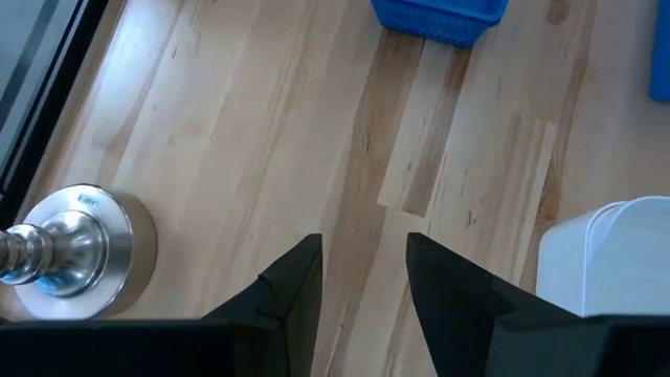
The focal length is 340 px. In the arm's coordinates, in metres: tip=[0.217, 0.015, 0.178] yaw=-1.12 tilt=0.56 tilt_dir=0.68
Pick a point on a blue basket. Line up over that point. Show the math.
Blue basket: at (450, 21)
Spot straight below the gripper: (382, 255)
Error right in the picture ≈ 0.063 m
Error up in the picture ≈ 0.188 m
Picture right, in the arm's axes = (cos(yaw), sin(yaw)) = (cos(-1.12), sin(-1.12)) = (0.436, -0.900)
Picture up, in the arm's axes = (-sin(yaw), cos(yaw)) = (0.900, 0.436)
Move = error right × picture right + error up × picture up = 0.063 × (0.436, -0.900) + 0.188 × (0.900, 0.436) = (0.197, 0.025) m
New position = tip + move = (0.217, 0.015) + (0.197, 0.025) = (0.414, 0.040) m
Distance to move = √(0.197² + 0.025²) = 0.199 m
Already lined up (within 0.02 m)? 0.199 ≥ 0.02, so no
